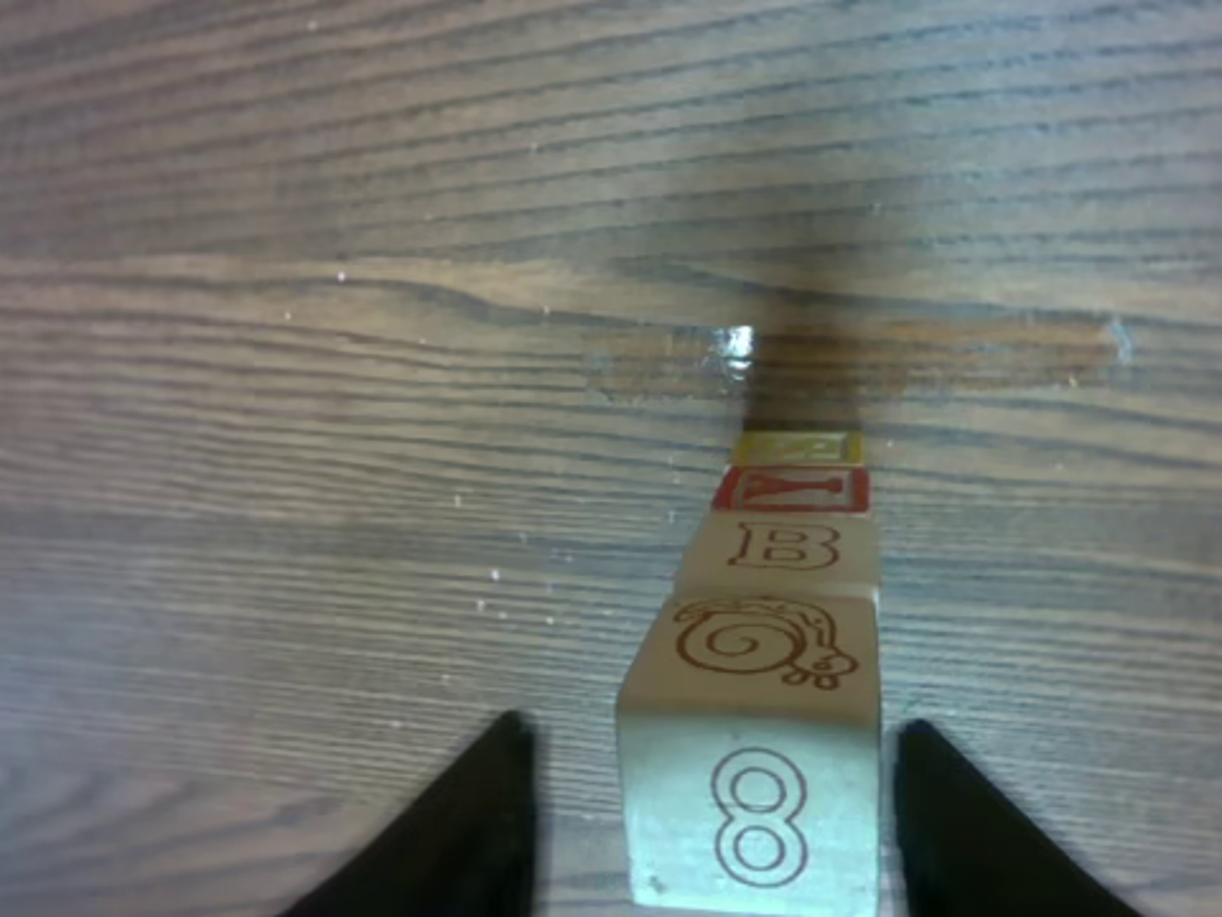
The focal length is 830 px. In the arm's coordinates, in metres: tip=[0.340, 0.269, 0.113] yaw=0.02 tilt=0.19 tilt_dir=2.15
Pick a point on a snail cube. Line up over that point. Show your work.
Snail cube: pixel (752, 683)
Spot straight below the gripper: (734, 758)
Error right in the picture ≈ 0.001 m
Error up in the picture ≈ 0.009 m
Picture right, in the arm's axes = (cos(yaw), sin(yaw)) = (cos(0.02), sin(0.02)) = (1.000, 0.020)
Picture up, in the arm's axes = (-sin(yaw), cos(yaw)) = (-0.020, 1.000)
Move = error right × picture right + error up × picture up = 0.001 × (1.000, 0.020) + 0.009 × (-0.020, 1.000) = (0.001, 0.009) m
New position = tip + move = (0.340, 0.269) + (0.001, 0.009) = (0.341, 0.278) m
Distance to move = √(0.001² + 0.009²) = 0.009 m
Lined up to begin with (within 0.02 m)? 0.009 < 0.02, so yes
